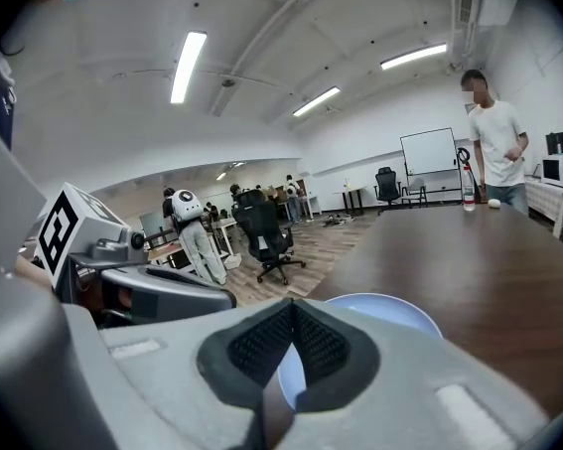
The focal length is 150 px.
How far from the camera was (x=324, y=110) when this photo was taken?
3.847 meters

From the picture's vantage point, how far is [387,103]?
9.163 feet

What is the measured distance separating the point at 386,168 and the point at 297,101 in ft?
9.948

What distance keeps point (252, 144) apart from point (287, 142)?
4.744ft

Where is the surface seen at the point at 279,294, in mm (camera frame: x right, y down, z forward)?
(-28, 793, 1624)

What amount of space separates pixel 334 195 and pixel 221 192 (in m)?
4.081

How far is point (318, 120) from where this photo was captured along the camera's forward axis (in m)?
4.390

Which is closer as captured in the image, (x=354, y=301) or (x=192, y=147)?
(x=354, y=301)

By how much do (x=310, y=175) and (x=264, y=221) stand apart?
424.7 centimetres

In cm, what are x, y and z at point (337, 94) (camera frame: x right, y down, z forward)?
(145.8, -352.4, 312.4)

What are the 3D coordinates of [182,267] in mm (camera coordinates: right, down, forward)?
(-2248, 963, 3015)

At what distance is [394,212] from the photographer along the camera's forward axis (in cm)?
83.3

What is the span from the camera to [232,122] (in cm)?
346.0

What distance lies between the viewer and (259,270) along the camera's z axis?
2343 mm

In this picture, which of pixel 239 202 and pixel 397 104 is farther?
pixel 397 104

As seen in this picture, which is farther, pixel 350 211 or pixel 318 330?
pixel 350 211

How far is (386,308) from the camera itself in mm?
240

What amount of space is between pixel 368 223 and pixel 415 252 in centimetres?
322.8

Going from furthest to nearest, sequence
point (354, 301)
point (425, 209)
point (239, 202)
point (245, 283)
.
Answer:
point (245, 283), point (239, 202), point (425, 209), point (354, 301)

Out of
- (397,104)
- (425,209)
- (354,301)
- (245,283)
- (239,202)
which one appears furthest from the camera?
(397,104)

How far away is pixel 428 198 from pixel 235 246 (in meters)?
5.165

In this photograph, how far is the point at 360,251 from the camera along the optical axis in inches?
20.34

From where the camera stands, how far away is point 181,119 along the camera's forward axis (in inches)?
102.96
